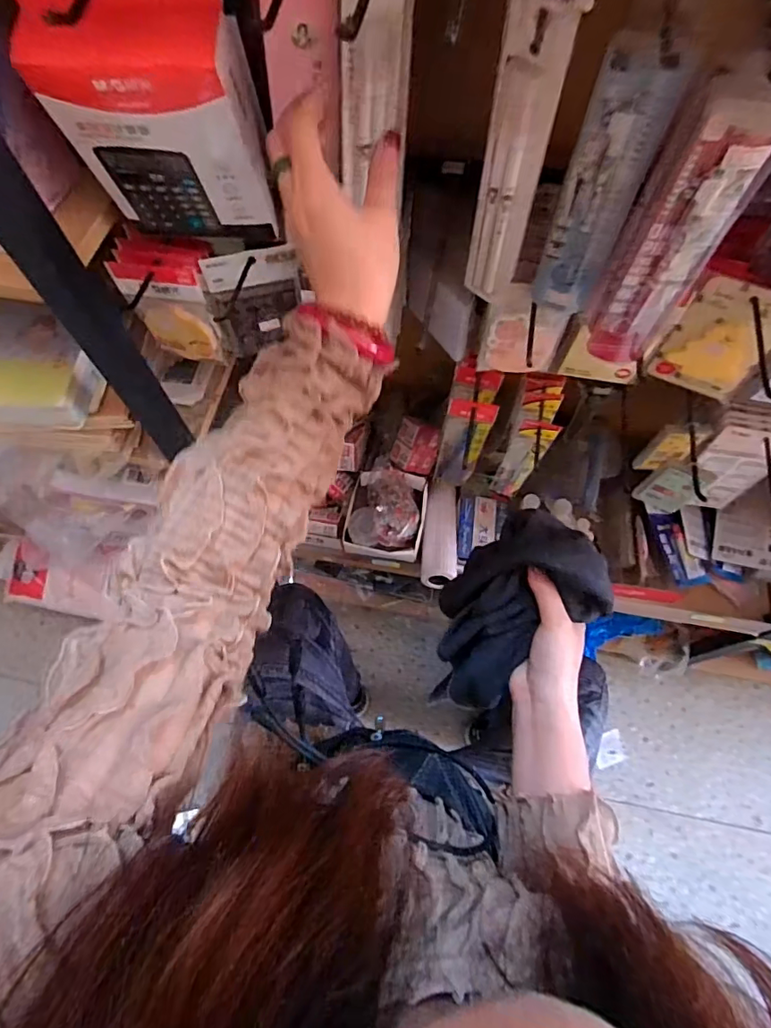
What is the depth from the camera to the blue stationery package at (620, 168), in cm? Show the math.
Edges: (660, 35), (539, 305)
Physical span parallel to the image plane ≈ 21.0 cm
Span in pixels = sqrt((660 - 539)^2 + (305 - 35)^2) = 296 px
Focal length ≈ 500 px
Depth = focal length * physical span / span in pixels = 500 * 21.0 / 296 = 35.5 cm
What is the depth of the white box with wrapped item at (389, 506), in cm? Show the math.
Edges: (387, 462), (367, 557)
Physical span parallel to the image plane ≈ 15.4 cm
Span in pixels = sqrt((387 - 367)^2 + (557 - 462)^2) = 97 px
Depth = focal length * physical span / span in pixels = 500 * 15.4 / 97 = 79.4 cm
